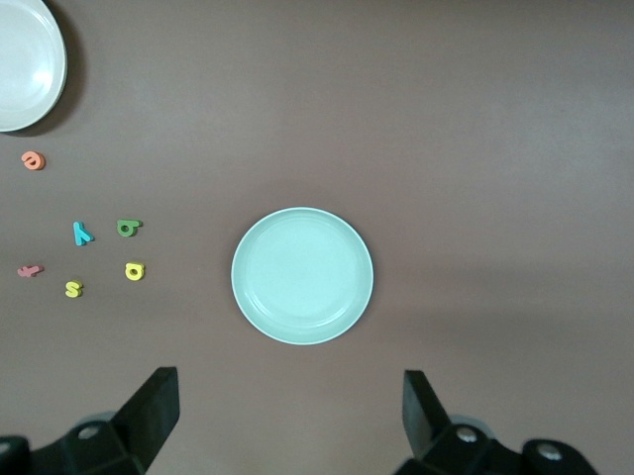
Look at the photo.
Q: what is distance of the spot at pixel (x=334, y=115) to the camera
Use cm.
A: Somewhere near 52.1 cm.
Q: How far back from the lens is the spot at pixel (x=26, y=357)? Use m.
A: The spot at pixel (x=26, y=357) sits about 0.602 m away.
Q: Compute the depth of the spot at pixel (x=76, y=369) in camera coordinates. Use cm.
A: 60.2 cm, roughly.
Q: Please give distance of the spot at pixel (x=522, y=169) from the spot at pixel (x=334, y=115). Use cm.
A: The distance is about 26.9 cm.
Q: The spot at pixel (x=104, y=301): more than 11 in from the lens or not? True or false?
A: true
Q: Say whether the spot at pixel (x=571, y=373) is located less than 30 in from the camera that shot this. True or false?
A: true
